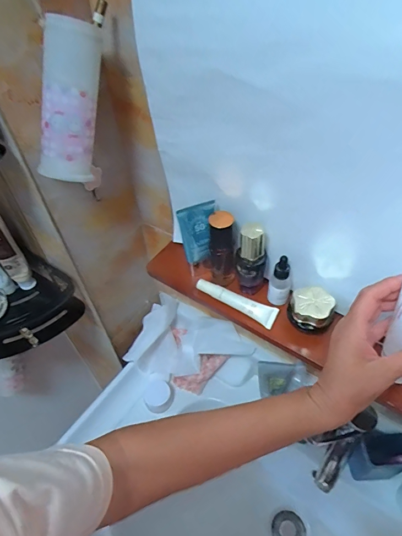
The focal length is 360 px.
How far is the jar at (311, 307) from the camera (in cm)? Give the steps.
Endpoints: (286, 310), (335, 310)
Real size ~ 6.3 cm
Apparent size = 335 - 286 = 49 px
Depth = focal length * real size / apparent size = 360 * 6.3 / 49 = 46.3 cm
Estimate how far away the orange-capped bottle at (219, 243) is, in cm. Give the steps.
Endpoints: (221, 210), (221, 285)
Real size ~ 10.6 cm
Apparent size = 285 - 210 = 75 px
Depth = focal length * real size / apparent size = 360 * 10.6 / 75 = 50.9 cm
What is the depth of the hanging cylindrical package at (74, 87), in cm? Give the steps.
Endpoints: (74, 18), (66, 181)
Real size ~ 18.5 cm
Apparent size = sqrt((74 - 66)**2 + (181 - 18)**2) = 163 px
Depth = focal length * real size / apparent size = 360 * 18.5 / 163 = 40.9 cm
